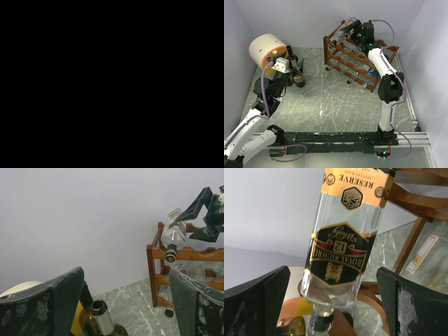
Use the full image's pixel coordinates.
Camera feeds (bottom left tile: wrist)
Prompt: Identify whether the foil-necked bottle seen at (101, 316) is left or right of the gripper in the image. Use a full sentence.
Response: With respect to the fingers, the foil-necked bottle seen at (101, 316) is located on the left.

